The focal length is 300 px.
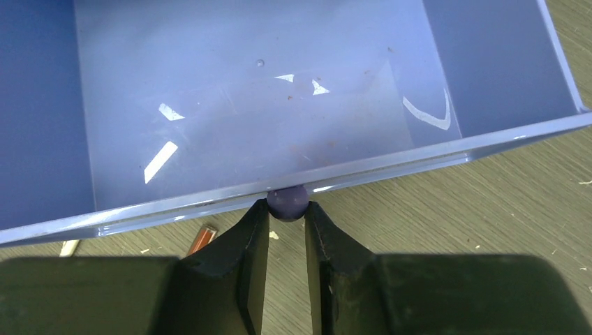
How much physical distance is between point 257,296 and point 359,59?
0.183 m

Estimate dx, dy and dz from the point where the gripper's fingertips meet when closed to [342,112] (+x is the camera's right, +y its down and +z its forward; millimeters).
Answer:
(39, -60, 70)

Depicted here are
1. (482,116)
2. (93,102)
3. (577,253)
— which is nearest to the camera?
(482,116)

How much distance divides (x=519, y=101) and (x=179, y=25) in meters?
0.229

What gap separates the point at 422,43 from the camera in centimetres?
22.7

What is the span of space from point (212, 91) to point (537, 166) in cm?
28.0

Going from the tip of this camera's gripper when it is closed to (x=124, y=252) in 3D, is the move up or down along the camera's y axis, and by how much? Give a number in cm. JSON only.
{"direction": "down", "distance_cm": 4.9}

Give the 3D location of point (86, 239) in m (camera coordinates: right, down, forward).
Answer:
(-0.173, 0.057, 0.251)

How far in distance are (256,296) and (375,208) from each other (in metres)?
0.166

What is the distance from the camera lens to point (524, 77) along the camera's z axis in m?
0.154

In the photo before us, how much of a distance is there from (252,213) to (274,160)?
0.299 feet

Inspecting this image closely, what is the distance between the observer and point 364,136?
0.708 ft

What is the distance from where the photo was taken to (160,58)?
8.74 inches

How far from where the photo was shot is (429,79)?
22.3 cm

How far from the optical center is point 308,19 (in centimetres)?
23.0

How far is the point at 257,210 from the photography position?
12.8 cm

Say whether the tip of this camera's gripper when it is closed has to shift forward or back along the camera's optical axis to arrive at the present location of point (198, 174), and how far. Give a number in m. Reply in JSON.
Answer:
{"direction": "forward", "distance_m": 0.060}

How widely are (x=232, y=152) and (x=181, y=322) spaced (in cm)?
17.2

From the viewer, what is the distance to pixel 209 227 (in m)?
0.248

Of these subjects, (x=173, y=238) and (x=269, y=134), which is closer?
(x=269, y=134)

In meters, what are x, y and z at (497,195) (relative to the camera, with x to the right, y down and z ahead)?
(0.175, 0.020, 0.256)

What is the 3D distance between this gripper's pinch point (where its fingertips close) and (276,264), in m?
0.115

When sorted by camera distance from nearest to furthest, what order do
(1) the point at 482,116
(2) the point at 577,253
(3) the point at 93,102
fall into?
(1) the point at 482,116 < (3) the point at 93,102 < (2) the point at 577,253

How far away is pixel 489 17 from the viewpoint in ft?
0.565

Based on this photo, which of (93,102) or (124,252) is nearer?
(93,102)

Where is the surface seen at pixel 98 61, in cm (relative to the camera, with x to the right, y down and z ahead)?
(-14.1, -8.0, 21.8)
